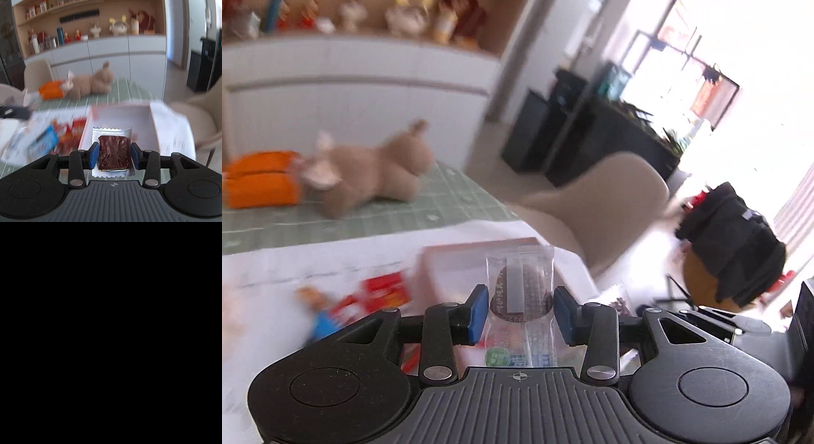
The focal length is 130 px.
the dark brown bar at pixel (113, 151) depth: 0.13 m
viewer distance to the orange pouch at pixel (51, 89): 0.60 m
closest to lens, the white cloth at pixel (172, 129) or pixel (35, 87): The white cloth at pixel (172, 129)
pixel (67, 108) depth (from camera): 0.55 m
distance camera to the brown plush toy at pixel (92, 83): 0.56 m
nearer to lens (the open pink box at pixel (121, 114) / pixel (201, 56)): The open pink box at pixel (121, 114)
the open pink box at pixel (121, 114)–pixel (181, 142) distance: 0.22 m
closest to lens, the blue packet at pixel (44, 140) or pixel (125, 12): The blue packet at pixel (44, 140)
